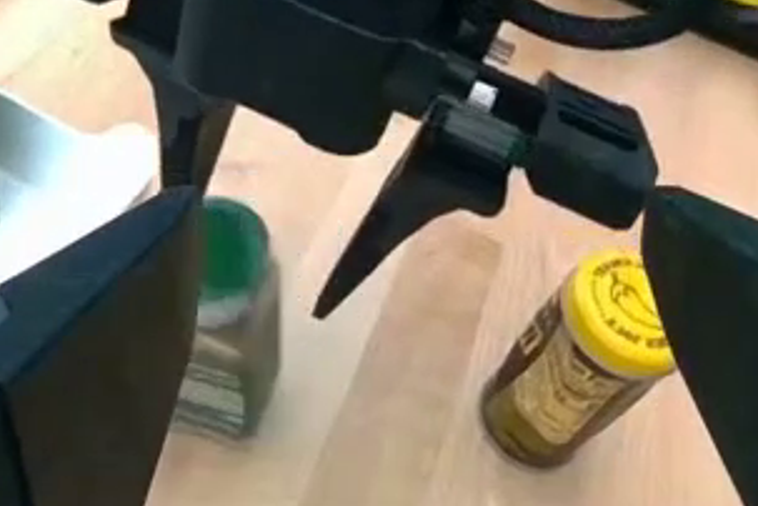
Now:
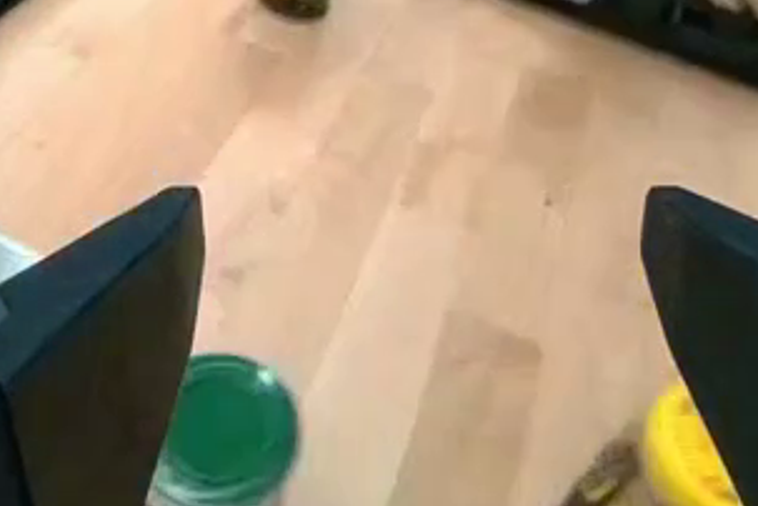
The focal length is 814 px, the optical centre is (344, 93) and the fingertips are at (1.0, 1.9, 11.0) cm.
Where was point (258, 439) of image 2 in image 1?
[243, 255]
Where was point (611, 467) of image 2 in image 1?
[543, 323]
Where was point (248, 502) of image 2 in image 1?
[239, 298]
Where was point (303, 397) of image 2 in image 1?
[292, 267]
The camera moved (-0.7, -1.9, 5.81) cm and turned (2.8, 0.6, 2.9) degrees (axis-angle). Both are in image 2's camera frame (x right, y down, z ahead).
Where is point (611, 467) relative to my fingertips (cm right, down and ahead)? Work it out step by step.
Match in image 1: (543, 323)
Lens distortion: small
Corrected for the turn = (543, 323) rotated by (-2.8, -0.6, -2.9) degrees = (549, 356)
Disparity in y = 356 - 467 = -111 px
Pixels from centre = 356 - 93 = 263 px
Depth = (focal length * move down - pixels from centre * move ahead) / disparity = (814 * (-1.9) - 263 * 5.81) / (-111) = (-1546.6 - 1528.03) / (-111) = -3074.63 / (-111) = 27.7 cm
Right of the camera = (x - centre x) * depth / focal length = (611 - 344) * 27.7 / 814 = 9.1 cm
Down from the camera = (y - centre y) * depth / focal length = (467 - 93) * 27.7 / 814 = 12.7 cm
From the fingertips = (right, down, depth) - fingertips = (9.1, 12.7, 27.7) - (1.0, 1.9, 11.0) = (8.1, 10.8, 16.7) cm
Would the fingertips close on that exact spot? no
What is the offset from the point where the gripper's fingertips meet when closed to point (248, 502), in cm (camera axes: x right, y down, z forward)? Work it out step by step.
Match in image 1: (239, 298)
Lens distortion: small
Corrected for the turn = (239, 298) rotated by (-2.8, -0.6, -2.9) degrees = (240, 347)
Disparity in y = 347 - 502 = -155 px
Pixels from centre = 347 - 93 = 254 px
Depth = (focal length * move down - pixels from centre * move ahead) / disparity = (814 * (-1.9) - 254 * 5.81) / (-155) = (-1546.6 - 1475.74) / (-155) = -3022.34 / (-155) = 19.5 cm
Right of the camera = (x - centre x) * depth / focal length = (248 - 344) * 19.5 / 814 = -2.3 cm
Down from the camera = (y - centre y) * depth / focal length = (502 - 93) * 19.5 / 814 = 9.8 cm
From the fingertips = (right, down, depth) - fingertips = (-2.3, 9.8, 19.5) - (1.0, 1.9, 11.0) = (-3.3, 7.9, 8.5) cm
Would the fingertips close on that exact spot? no
